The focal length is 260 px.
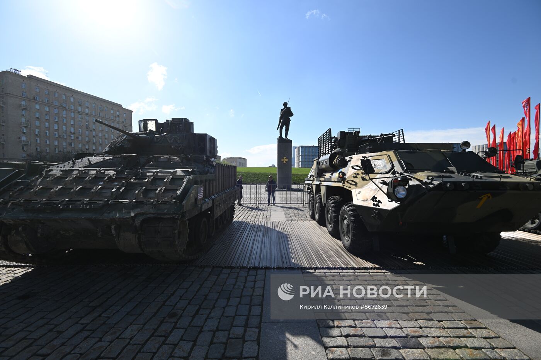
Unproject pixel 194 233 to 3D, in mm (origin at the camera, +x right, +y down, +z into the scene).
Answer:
(-1536, 1086, 5258)

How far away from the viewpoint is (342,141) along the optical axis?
8.91 meters

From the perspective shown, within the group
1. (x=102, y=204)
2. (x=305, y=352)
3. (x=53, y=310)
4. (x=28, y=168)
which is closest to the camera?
(x=305, y=352)

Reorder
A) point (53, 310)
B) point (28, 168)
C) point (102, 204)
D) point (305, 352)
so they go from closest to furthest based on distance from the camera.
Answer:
point (305, 352) → point (53, 310) → point (102, 204) → point (28, 168)

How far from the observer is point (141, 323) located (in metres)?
2.99

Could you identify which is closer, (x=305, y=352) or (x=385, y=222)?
(x=305, y=352)

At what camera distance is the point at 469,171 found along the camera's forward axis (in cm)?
486

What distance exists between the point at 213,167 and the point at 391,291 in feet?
15.9

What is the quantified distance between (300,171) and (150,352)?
4469 centimetres

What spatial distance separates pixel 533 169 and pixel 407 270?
716 centimetres

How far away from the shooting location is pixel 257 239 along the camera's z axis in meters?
6.83

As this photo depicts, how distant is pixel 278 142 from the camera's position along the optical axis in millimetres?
21031

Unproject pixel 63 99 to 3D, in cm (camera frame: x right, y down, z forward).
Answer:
(-4654, -1808, 5847)

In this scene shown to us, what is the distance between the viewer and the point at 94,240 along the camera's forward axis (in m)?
4.07

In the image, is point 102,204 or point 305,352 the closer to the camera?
point 305,352

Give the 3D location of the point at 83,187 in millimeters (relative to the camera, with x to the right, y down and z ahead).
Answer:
(-3168, 131, 4398)

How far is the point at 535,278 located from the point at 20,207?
27.2 feet

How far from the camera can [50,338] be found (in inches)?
106

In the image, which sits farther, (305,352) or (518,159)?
(518,159)

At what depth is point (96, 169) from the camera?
16.4 ft

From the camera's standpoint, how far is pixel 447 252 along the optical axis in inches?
224

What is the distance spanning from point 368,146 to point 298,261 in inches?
151

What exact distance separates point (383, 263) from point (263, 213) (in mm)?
7104
